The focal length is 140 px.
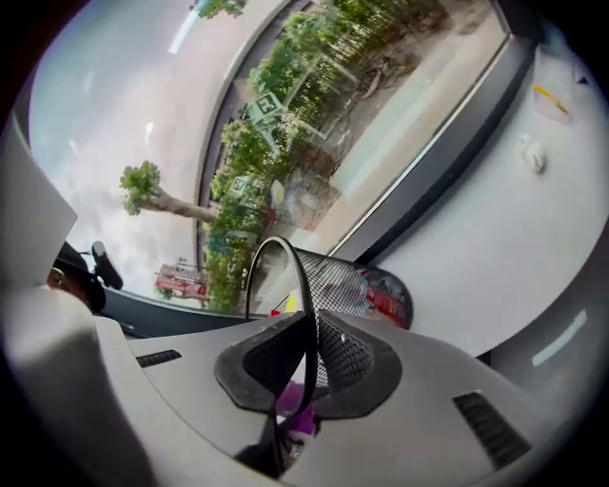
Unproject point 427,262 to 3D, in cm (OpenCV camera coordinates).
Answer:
(23.1, 3.8, 23.3)

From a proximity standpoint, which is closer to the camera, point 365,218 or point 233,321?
point 365,218

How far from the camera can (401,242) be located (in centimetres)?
29.2

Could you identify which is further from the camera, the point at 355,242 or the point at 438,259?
the point at 355,242

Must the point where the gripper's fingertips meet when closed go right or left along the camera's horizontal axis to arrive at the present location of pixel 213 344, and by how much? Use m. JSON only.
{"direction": "left", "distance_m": 0.039}

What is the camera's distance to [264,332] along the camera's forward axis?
0.233ft

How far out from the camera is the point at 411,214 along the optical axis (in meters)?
0.251

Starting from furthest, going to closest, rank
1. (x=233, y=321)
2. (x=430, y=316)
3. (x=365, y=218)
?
(x=233, y=321), (x=365, y=218), (x=430, y=316)

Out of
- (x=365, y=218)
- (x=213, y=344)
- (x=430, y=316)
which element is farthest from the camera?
(x=365, y=218)

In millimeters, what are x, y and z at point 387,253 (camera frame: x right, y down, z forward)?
(185, 24, 315)

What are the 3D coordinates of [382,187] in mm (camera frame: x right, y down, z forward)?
(172, -132, 308)

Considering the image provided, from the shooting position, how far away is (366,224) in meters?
0.327

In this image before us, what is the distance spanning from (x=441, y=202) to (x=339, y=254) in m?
0.271

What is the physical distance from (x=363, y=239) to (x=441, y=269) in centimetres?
17.4

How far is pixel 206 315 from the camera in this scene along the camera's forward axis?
1.872ft

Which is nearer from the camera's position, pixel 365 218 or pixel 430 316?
pixel 430 316

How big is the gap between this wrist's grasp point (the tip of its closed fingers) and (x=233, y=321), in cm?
72.4

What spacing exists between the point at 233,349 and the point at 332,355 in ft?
0.202

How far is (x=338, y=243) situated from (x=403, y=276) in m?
0.188

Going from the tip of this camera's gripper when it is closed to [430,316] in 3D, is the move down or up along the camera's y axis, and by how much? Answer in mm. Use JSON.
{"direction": "down", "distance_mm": 81}

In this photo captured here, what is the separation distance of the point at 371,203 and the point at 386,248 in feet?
0.380

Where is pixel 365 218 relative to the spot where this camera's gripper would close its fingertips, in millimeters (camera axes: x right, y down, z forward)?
(144, -114, 227)

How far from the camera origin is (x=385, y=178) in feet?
0.994

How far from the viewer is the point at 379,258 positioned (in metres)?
0.331

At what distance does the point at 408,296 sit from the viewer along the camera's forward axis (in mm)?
250

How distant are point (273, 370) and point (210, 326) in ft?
2.448

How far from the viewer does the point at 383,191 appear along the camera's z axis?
301 millimetres
